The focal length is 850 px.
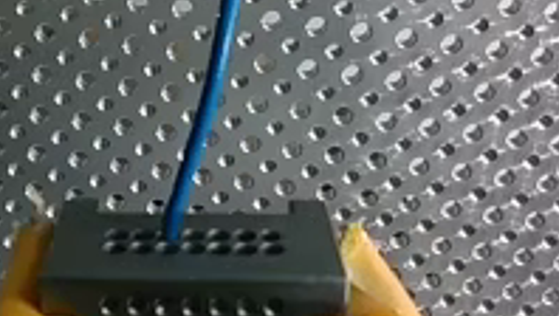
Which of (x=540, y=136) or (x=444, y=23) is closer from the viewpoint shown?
(x=444, y=23)

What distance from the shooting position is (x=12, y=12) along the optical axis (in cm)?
36.7

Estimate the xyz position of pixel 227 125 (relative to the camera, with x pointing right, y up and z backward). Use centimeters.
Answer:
(-2.4, 1.5, -39.7)

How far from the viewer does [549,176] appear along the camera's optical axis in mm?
418

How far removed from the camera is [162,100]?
389 mm

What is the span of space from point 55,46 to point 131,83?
0.04 metres

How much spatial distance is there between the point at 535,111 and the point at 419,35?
6.6 centimetres

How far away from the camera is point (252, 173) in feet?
1.33

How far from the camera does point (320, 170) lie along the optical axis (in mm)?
409

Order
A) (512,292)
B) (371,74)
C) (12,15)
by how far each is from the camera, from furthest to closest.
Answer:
(512,292) → (371,74) → (12,15)

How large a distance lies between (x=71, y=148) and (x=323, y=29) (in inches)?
5.10

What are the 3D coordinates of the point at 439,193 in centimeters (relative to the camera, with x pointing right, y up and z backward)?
(7.5, -1.7, -41.8)

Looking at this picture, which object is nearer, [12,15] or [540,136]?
[12,15]

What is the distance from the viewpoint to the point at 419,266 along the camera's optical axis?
0.43 metres

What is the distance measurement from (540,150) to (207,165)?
0.15 metres

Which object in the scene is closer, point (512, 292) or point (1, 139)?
point (1, 139)

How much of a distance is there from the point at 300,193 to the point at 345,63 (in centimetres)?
6.8

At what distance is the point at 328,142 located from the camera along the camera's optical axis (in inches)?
15.86

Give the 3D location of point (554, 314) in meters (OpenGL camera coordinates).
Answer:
(0.137, -0.078, -0.450)

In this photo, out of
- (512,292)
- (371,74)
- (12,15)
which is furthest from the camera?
(512,292)

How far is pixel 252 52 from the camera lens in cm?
38.2

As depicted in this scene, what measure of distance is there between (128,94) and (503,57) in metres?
0.17

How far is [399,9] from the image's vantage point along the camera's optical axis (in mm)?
380
